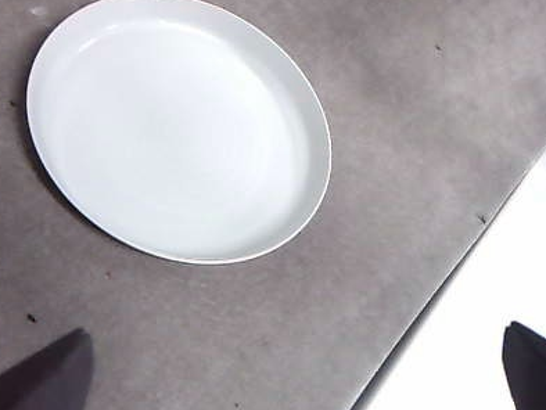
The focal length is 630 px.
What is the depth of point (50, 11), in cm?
39.2
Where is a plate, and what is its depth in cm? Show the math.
Position in the image: (179, 126)
Opposite edges: (46, 40), (311, 217)
Apparent span = √((311 − 46)² + (217 − 40)²) = 319 px
Physical span ≈ 18.8 cm
Depth = focal length × physical span / apparent span = 630 × 18.8 / 319 = 37.1 cm
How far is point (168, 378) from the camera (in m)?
0.329
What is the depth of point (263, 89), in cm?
43.7
